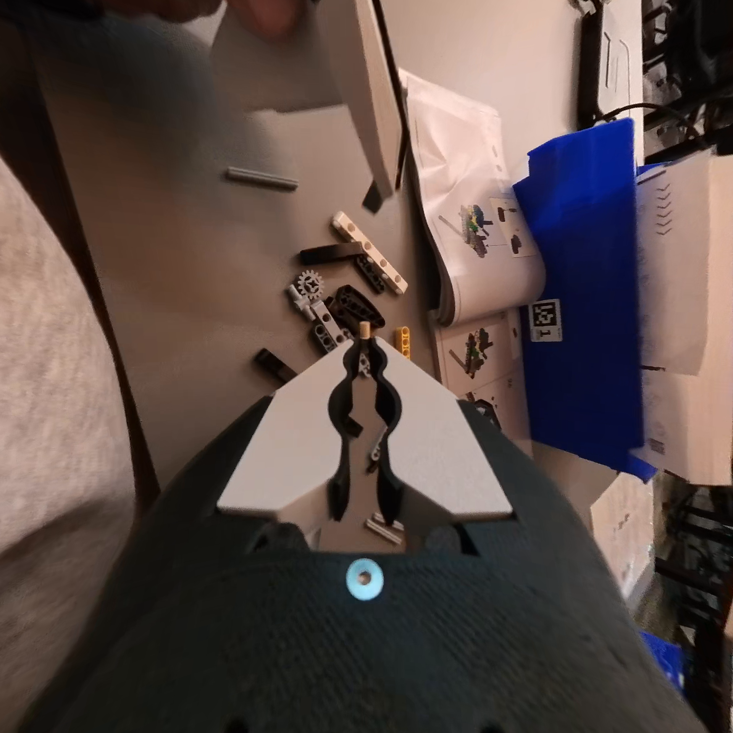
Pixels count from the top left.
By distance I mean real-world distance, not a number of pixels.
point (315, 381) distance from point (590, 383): 278mm
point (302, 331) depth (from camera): 192mm
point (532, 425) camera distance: 336mm
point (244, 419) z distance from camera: 87mm
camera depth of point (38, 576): 90mm
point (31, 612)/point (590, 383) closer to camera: point (31, 612)
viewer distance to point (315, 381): 102mm
